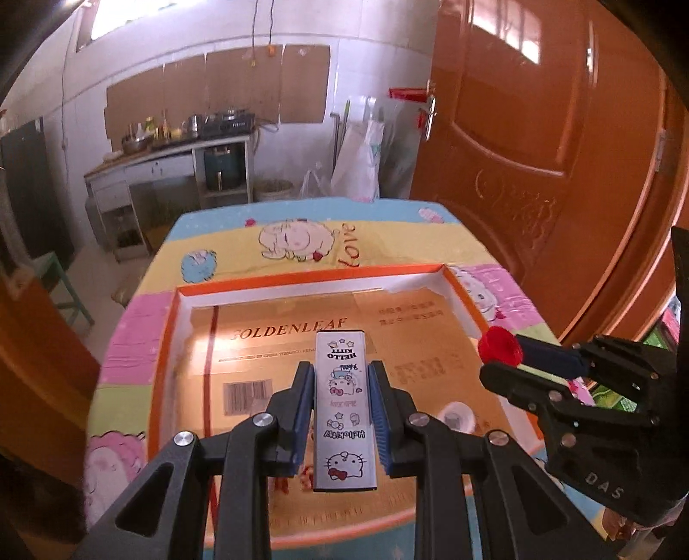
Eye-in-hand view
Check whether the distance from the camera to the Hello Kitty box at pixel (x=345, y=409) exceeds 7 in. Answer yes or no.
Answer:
No
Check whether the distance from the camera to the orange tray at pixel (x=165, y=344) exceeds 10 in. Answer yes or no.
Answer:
No
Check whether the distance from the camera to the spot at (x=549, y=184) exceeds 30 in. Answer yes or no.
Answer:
No
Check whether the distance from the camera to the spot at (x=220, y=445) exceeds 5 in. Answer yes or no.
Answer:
No
